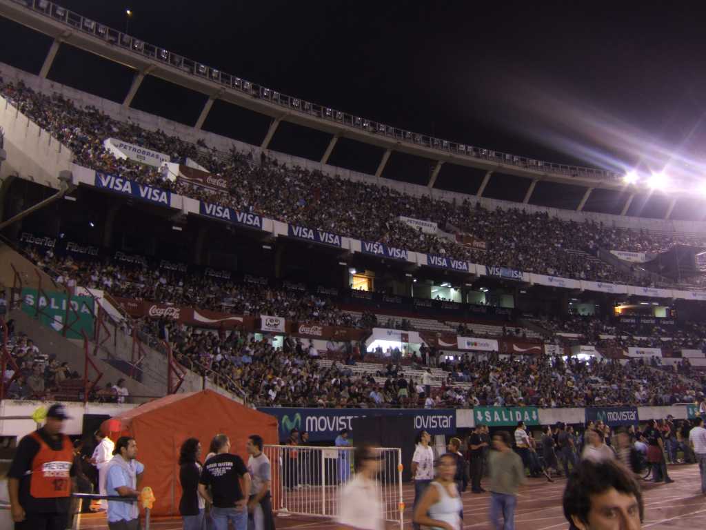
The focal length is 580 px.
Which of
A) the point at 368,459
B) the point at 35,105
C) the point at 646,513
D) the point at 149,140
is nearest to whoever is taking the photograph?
the point at 368,459

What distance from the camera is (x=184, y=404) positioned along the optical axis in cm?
1102

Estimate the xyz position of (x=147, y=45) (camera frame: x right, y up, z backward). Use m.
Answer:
(-11.62, 12.44, -33.12)

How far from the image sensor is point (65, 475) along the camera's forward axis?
4.86 meters

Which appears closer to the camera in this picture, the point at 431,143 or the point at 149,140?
the point at 149,140

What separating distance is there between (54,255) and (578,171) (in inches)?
1686

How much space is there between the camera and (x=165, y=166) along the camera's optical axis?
93.2 feet

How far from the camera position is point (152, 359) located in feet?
55.0

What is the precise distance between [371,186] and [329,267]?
9859 millimetres

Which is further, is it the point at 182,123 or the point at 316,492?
the point at 182,123

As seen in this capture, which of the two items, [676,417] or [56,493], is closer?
[56,493]

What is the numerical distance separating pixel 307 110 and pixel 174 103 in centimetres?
844

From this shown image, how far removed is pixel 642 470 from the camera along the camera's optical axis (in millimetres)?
7367

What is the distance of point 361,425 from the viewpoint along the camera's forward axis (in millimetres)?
17312

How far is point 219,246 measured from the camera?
3192 centimetres

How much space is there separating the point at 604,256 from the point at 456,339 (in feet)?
70.0

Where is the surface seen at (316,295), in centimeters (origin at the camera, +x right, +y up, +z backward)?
(-214, -178, -3384)

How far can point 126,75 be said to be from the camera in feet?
112

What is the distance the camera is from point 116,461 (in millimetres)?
6082

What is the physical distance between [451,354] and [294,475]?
2428 centimetres

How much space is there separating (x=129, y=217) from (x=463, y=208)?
27108 millimetres

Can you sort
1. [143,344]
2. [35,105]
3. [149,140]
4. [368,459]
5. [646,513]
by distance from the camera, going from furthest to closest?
[149,140] > [35,105] > [143,344] > [646,513] > [368,459]

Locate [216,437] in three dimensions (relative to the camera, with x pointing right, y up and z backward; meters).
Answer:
(-1.47, -1.85, -6.27)
